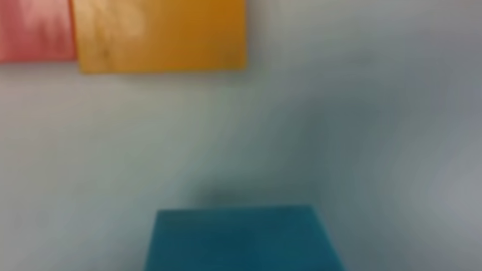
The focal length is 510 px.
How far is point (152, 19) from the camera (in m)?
0.13
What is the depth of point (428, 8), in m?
0.16
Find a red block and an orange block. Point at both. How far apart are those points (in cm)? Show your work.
Red block: at (3, 21), depth ≈ 12.7 cm
Orange block: at (135, 27), depth ≈ 12.9 cm
Offset across the image ≈ 3.2 cm
Depth offset = 12.9 - 12.7 = 0.2 cm
Straight-line distance = √(offset across the image² + depth offset²) = √(3.2² + 0.2²) = 3.2 cm
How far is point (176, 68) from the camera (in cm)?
13.2
